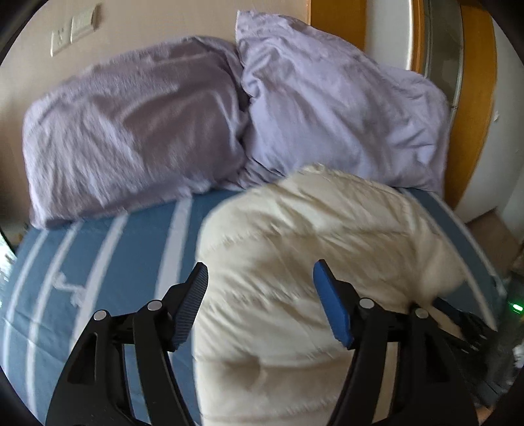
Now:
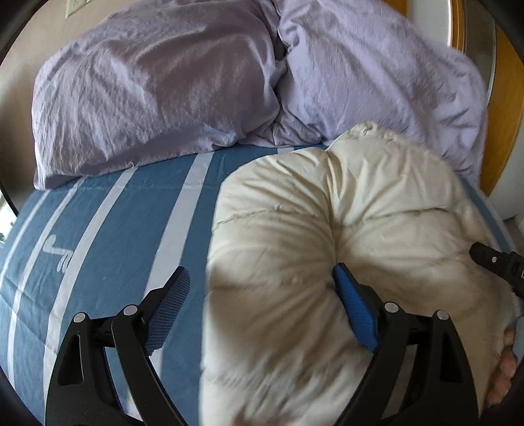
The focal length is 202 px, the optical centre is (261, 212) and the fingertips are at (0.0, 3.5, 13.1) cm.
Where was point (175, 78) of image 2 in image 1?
[156, 137]
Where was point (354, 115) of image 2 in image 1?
[307, 157]
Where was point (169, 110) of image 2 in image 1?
[153, 167]
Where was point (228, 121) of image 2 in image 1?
[201, 172]
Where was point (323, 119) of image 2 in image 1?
[282, 163]
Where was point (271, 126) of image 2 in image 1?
[238, 171]
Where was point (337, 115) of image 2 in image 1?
[293, 159]
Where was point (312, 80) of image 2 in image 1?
[271, 131]
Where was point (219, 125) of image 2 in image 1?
[194, 176]
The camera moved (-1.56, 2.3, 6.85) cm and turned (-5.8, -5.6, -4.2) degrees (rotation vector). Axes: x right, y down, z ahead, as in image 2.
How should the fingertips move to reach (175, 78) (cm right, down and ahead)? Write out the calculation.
Same point in image 1: (156, 137)
Lens distortion: too large to triangulate
Depth ≈ 21.4 cm
Right of the camera ≈ -11.8 cm
Down from the camera ≈ -18.5 cm
Offset = (right, down, depth) - fingertips = (-11.8, -18.5, 21.4) - (0.0, 3.5, 13.1) = (-11.8, -22.0, 8.3) cm
Between the fingers? no
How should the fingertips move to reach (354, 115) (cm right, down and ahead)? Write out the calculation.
Same point in image 1: (307, 157)
Lens distortion: too large to triangulate
Depth ≈ 25.5 cm
Right of the camera ≈ 14.0 cm
Down from the camera ≈ -14.6 cm
Offset = (right, down, depth) - fingertips = (14.0, -14.6, 25.5) - (0.0, 3.5, 13.1) = (14.0, -18.1, 12.4) cm
Between the fingers? no
